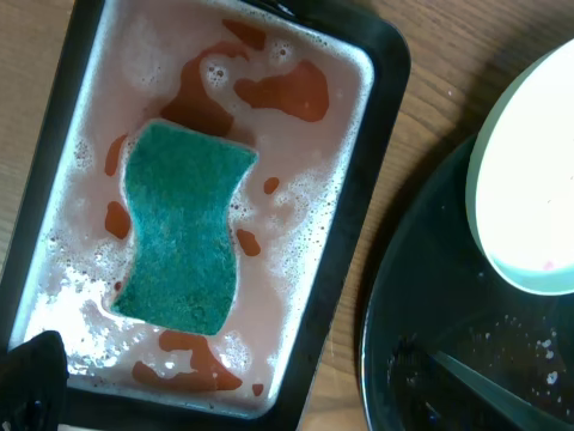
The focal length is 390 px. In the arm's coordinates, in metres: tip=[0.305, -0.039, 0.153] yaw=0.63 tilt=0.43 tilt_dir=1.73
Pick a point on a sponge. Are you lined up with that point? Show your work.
Sponge: pixel (184, 228)
Going straight down, the gripper lands at: (180, 256)
Gap right in the picture: about 0.003 m
Gap up in the picture: about 0.016 m
Picture right, in the arm's axes = (cos(yaw), sin(yaw)) = (cos(0.63), sin(0.63)) = (0.808, 0.589)
Picture up, in the arm's axes = (-sin(yaw), cos(yaw)) = (-0.589, 0.808)
Move = gap right * picture right + gap up * picture up = 0.003 * (0.808, 0.589) + 0.016 * (-0.589, 0.808) = (-0.007, 0.015) m
New position = tip + move = (0.305, -0.039) + (-0.007, 0.015) = (0.298, -0.024) m
Distance to move = sqrt((-0.007)^2 + 0.015^2) = 0.017 m
Lined up (within 0.02 m)? 0.017 < 0.02, so yes
